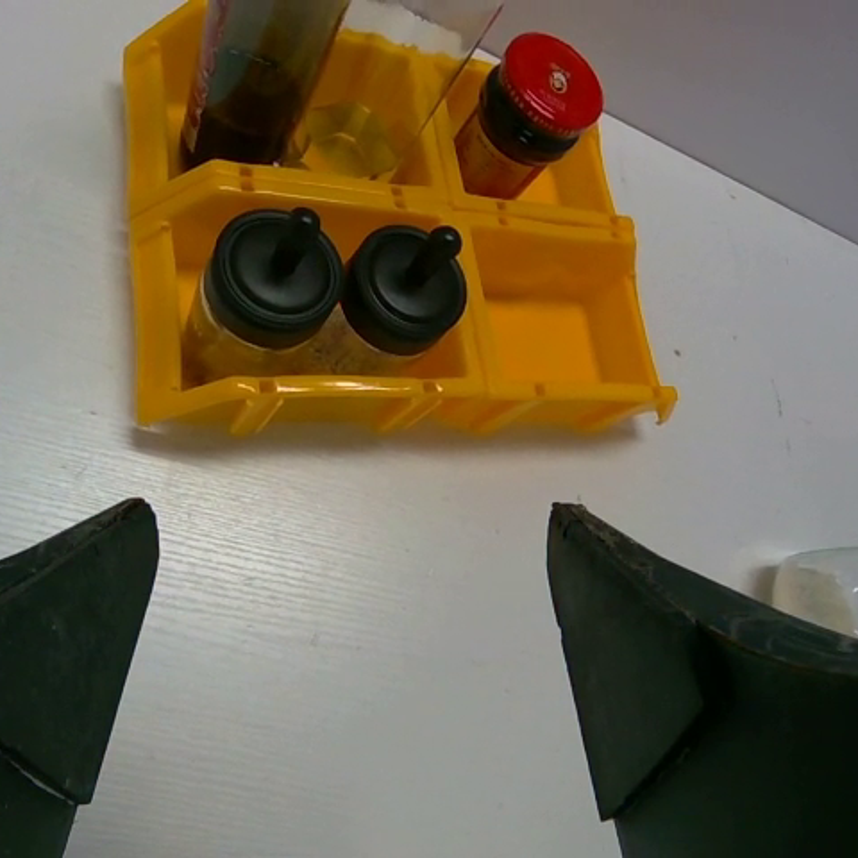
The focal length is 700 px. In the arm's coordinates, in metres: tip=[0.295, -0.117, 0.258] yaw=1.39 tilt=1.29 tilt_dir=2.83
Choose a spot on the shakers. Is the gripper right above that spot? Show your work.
Shakers: pixel (276, 276)
Going straight down, the gripper lands at: (169, 627)
Gap right in the image ≈ 0.014 m
Gap up in the image ≈ 0.143 m
Image right, in the arm's axes = (cos(yaw), sin(yaw)) = (cos(1.39), sin(1.39)) = (0.180, 0.984)
Image up, in the arm's axes = (-sin(yaw), cos(yaw)) = (-0.984, 0.180)
Move = gap right × image right + gap up × image up = 0.014 × (0.180, 0.984) + 0.143 × (-0.984, 0.180) = (-0.138, 0.040) m
Goal = tip + move = (0.295, -0.117) + (-0.138, 0.040) = (0.157, -0.077) m
Length of the move = √((-0.138)² + 0.040²) = 0.144 m
Lined up (within 0.02 m)? 0.144 ≥ 0.02, so no
